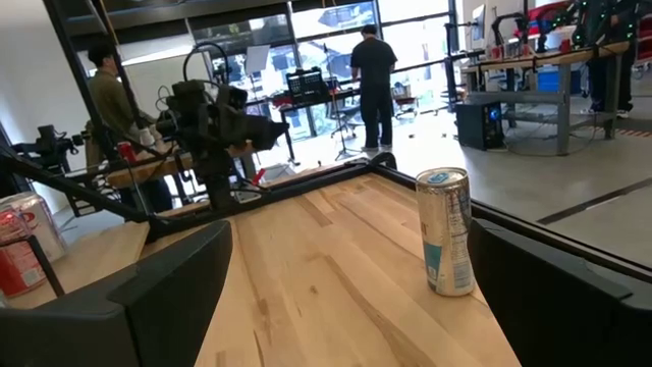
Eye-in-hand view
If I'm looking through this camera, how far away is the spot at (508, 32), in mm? It's roughly 3290 millimeters from the lens.
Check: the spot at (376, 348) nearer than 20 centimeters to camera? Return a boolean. False
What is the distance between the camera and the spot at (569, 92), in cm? I'd estimate 261.7 centimeters.
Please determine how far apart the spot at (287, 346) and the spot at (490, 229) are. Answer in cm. About 30.9 centimeters, straight-line.
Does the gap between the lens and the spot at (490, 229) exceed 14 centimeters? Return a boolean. False
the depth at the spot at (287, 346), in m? That's 0.347 meters.
